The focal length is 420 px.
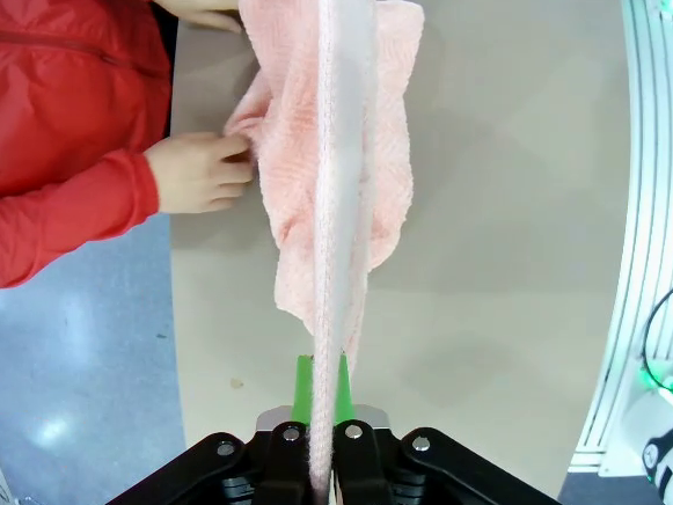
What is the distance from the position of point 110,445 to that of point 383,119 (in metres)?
2.283

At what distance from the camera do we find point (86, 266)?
171.6cm

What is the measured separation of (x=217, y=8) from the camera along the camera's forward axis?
44.9cm

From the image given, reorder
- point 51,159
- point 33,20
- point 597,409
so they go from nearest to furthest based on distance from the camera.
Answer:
point 33,20
point 51,159
point 597,409

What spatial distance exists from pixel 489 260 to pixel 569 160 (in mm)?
155

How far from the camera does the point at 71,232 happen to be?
15.35 inches

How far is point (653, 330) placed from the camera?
557mm

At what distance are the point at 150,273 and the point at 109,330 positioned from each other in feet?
1.342

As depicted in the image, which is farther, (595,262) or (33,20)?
(595,262)

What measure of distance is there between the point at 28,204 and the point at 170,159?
0.558ft

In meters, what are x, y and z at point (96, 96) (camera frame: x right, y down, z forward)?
(-0.280, -0.186, 0.416)

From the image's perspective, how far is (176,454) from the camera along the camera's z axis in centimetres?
178.0

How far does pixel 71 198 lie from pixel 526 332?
0.547m

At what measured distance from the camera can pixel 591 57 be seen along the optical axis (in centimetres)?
40.5

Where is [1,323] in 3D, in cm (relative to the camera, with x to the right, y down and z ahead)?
(-205.2, 41.7, 197.0)

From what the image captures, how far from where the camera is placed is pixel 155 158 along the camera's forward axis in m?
0.430

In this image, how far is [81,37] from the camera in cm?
37.2

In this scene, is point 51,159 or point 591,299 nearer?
point 51,159

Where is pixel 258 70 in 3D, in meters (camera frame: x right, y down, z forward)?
(-0.098, -0.234, 0.498)

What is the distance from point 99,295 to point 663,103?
207.8 cm

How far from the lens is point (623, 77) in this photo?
1.305 ft

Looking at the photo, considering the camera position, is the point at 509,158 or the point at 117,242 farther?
the point at 117,242

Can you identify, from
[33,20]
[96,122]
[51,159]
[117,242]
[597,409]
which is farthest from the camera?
[117,242]
